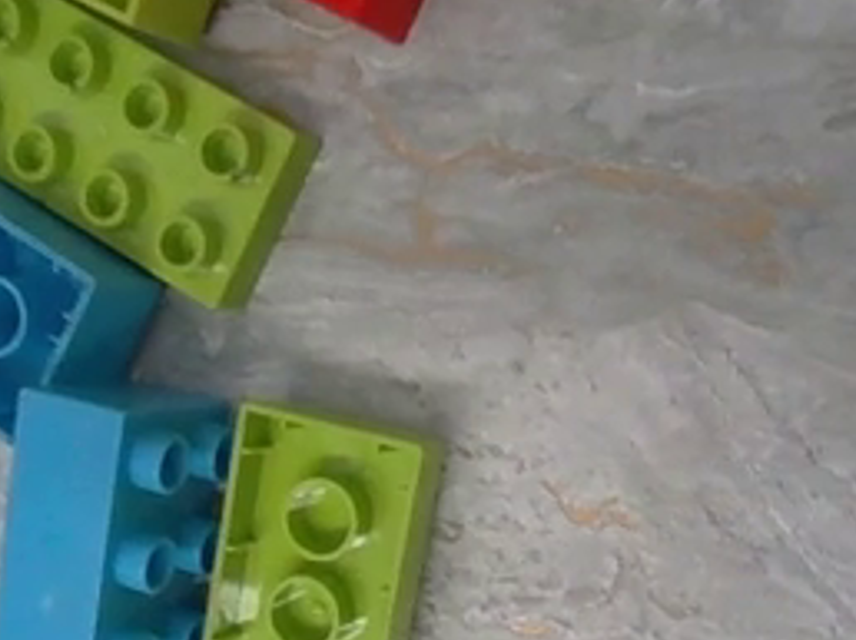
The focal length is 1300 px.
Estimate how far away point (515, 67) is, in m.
0.20
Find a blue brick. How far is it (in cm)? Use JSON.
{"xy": [104, 591], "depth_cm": 19.7}
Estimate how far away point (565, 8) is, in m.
0.20
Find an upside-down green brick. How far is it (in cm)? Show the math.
Location: (310, 608)
Endpoints: (210, 600), (413, 632)
Apparent span = √((413 - 210)² + (632 - 600)²) = 206 px
Real span ≈ 3.4 cm
Distance = focal length × real span / apparent span = 1300 × 3.4 / 206 = 21.5 cm
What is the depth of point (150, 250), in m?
0.21
